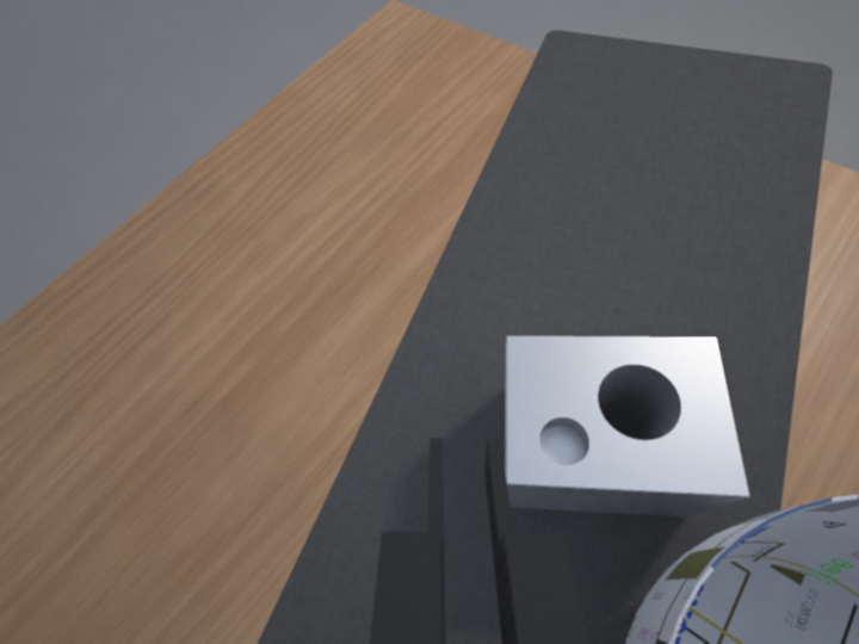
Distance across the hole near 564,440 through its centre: 2.2 cm
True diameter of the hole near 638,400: 3.6 cm
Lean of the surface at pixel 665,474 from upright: 90 deg
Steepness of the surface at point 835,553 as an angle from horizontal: 76 deg
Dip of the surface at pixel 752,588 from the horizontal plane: 0 deg
